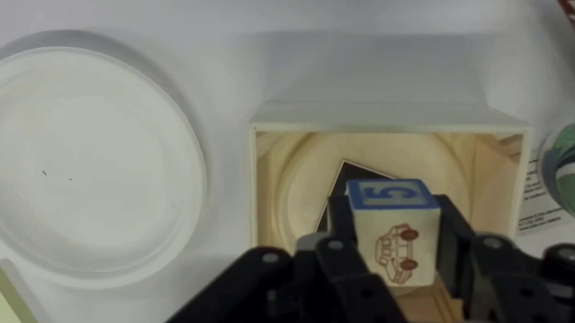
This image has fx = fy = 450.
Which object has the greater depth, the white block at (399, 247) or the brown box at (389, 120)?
brown box
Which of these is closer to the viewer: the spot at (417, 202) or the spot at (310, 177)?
spot at (417, 202)
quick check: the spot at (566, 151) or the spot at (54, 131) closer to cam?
spot at (566, 151)
